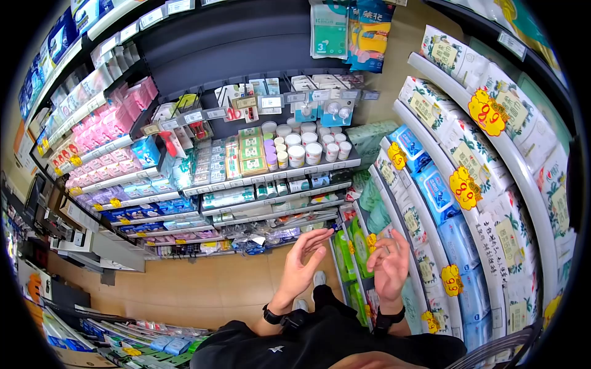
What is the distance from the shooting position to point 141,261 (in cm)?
143.2

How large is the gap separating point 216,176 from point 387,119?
1000 millimetres

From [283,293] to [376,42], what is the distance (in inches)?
31.16

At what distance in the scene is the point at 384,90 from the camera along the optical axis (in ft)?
2.69

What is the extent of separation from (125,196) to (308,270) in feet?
3.52

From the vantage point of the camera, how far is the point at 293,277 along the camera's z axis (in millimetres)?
334

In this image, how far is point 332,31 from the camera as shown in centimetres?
51.9

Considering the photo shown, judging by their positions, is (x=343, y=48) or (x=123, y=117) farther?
(x=343, y=48)

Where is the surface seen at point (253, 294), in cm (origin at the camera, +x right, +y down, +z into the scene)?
(-34.9, 100.3, 149.4)

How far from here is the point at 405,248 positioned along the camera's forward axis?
0.955ft

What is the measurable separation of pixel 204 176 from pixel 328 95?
0.64 m

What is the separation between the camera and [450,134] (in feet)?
1.09

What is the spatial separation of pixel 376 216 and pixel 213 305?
152.0cm

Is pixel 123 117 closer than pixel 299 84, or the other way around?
pixel 123 117

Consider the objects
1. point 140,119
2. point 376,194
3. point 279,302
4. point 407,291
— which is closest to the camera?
point 279,302

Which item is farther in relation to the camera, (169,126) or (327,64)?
(327,64)

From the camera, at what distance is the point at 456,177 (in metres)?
0.33

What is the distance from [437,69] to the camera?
12.10 inches

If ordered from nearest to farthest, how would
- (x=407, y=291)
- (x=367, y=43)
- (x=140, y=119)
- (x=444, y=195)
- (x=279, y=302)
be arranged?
1. (x=279, y=302)
2. (x=444, y=195)
3. (x=367, y=43)
4. (x=140, y=119)
5. (x=407, y=291)

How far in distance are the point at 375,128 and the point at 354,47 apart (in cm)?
53.2

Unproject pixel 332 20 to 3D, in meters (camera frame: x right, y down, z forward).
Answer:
(0.147, -0.584, 0.481)

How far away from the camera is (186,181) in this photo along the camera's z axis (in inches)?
31.54

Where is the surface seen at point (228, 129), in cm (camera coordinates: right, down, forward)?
(-32.3, -27.5, 90.6)
